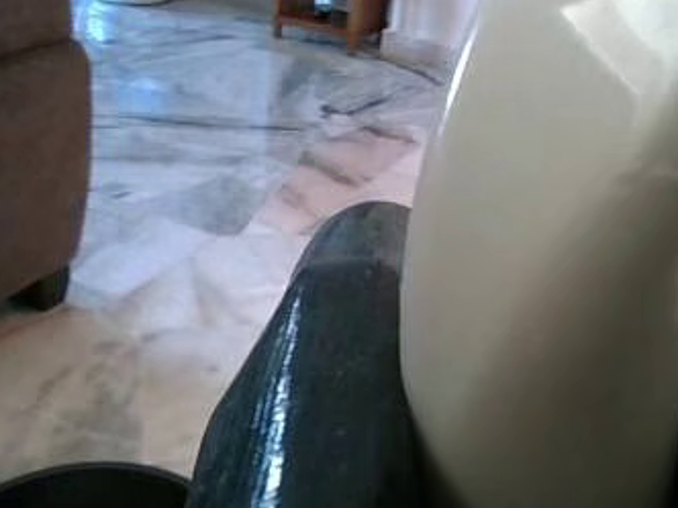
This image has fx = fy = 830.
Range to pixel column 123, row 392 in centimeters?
129.5 cm
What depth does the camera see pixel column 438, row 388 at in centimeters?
6.2 cm
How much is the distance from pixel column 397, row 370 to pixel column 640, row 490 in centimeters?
2.1 cm
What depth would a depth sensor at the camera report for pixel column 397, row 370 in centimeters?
6.8 cm
